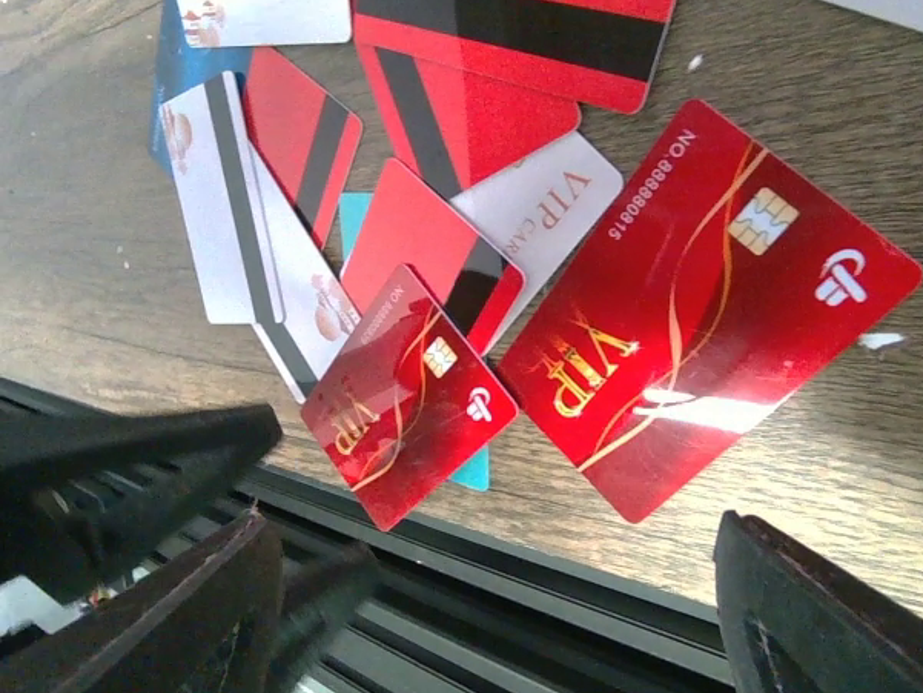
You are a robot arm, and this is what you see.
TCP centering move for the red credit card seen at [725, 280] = 0.046 m to the right; 0.030 m up
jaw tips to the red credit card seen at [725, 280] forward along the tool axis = 0.043 m
